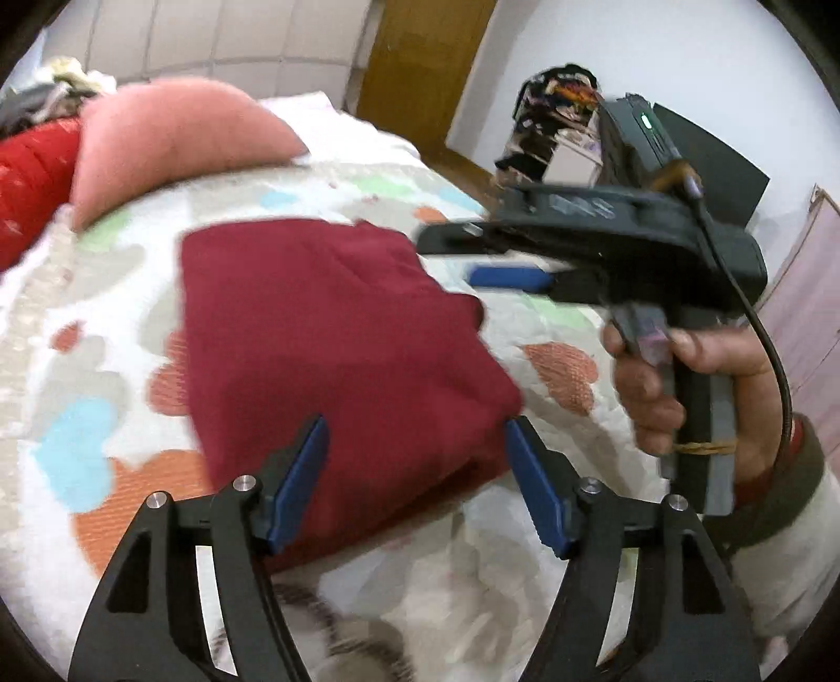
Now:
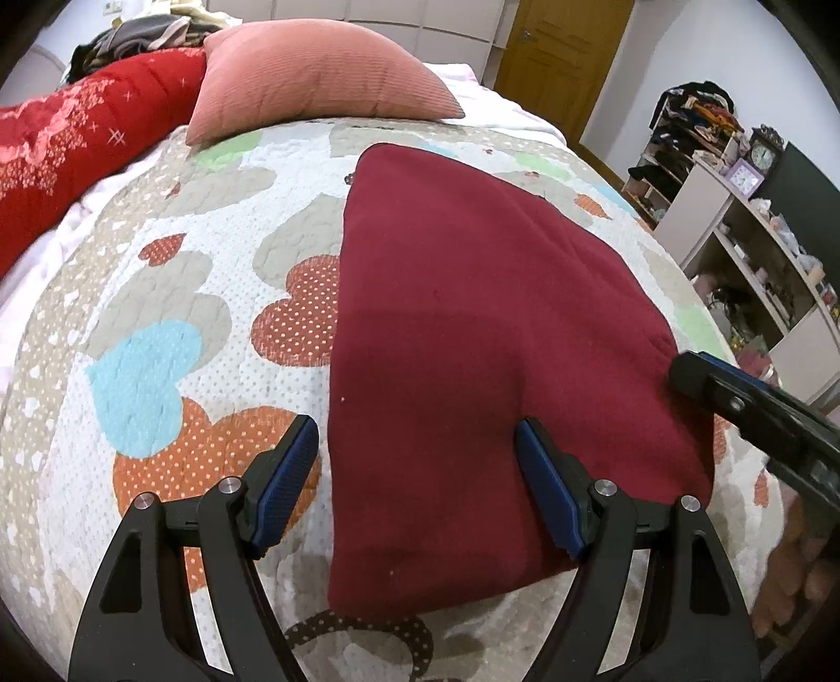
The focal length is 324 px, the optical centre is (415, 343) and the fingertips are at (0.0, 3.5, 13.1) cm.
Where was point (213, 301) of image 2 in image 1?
[113, 376]
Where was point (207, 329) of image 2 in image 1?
[113, 400]
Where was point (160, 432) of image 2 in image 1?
[99, 488]
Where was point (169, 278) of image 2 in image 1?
[76, 362]
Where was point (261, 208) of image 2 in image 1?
[137, 285]
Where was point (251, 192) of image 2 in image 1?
[127, 272]
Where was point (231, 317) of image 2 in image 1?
[129, 386]
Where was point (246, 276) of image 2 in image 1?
[134, 350]
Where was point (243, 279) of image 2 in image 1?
[132, 353]
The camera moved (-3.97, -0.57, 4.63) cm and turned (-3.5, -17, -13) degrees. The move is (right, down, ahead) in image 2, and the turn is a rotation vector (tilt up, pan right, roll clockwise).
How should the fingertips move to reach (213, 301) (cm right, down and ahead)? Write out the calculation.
In image 1: (113, 376)
Lens distortion: too large to triangulate
Estimated depth ≈ 17.6 cm
Right of the camera ≈ -12.8 cm
Down from the camera ≈ -2.6 cm
From the fingertips = (right, down, depth) - fingertips = (-12.8, -2.6, 17.6) - (0.0, 3.5, 13.1) = (-12.8, -6.1, 4.5) cm
If I closed now, would that point be between the fingertips? no
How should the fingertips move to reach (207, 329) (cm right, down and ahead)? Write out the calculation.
In image 1: (113, 400)
Lens distortion: too large to triangulate
Estimated depth ≈ 16.3 cm
Right of the camera ≈ -12.3 cm
Down from the camera ≈ -0.8 cm
From the fingertips = (right, down, depth) - fingertips = (-12.3, -0.8, 16.3) - (0.0, 3.5, 13.1) = (-12.3, -4.3, 3.2) cm
If I closed now, would that point be between the fingertips? no
